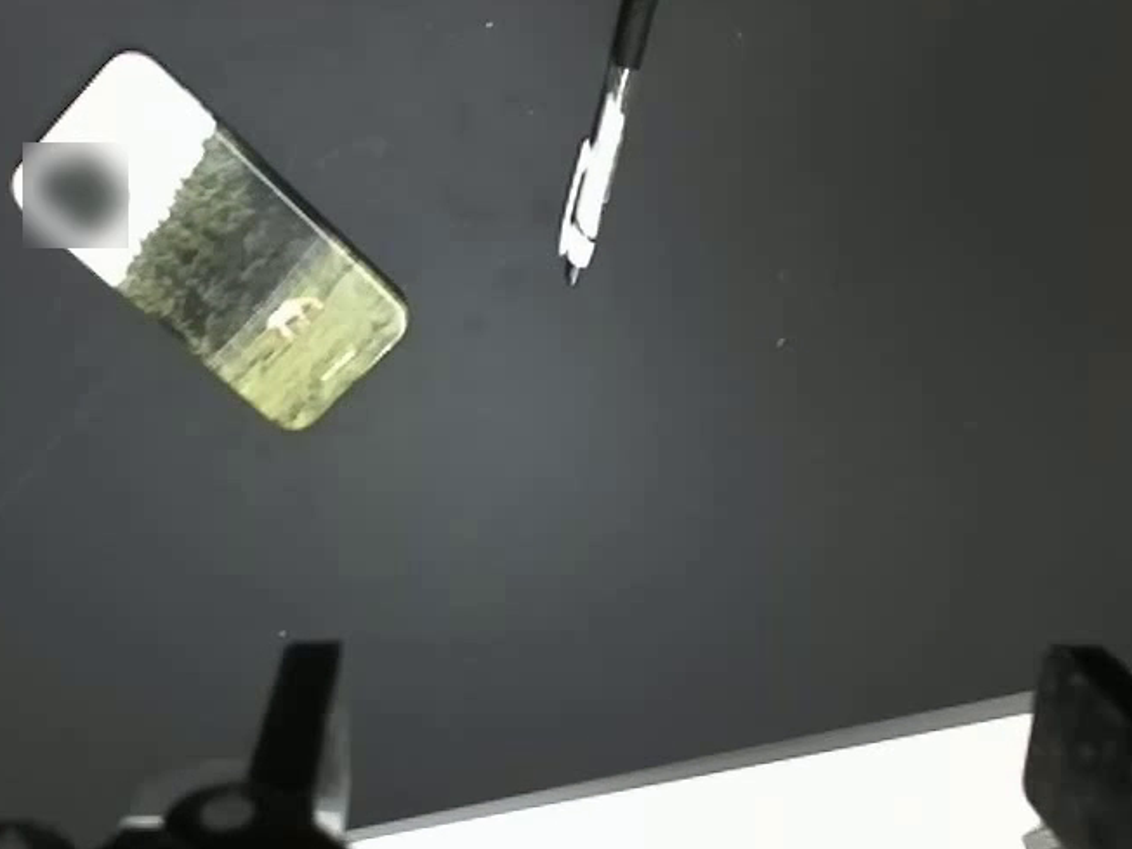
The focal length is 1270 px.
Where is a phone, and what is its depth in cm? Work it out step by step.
Location: (144, 191)
Edges: (59, 118), (345, 392)
Size in pixels = √((345 - 59)² + (392 - 118)²) = 396 px
True size ≈ 14.9 cm
Distance = focal length × true size / size in pixels = 1270 × 14.9 / 396 = 47.8 cm
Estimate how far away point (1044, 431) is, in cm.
57.8
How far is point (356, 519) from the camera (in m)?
0.570
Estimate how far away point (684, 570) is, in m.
0.599
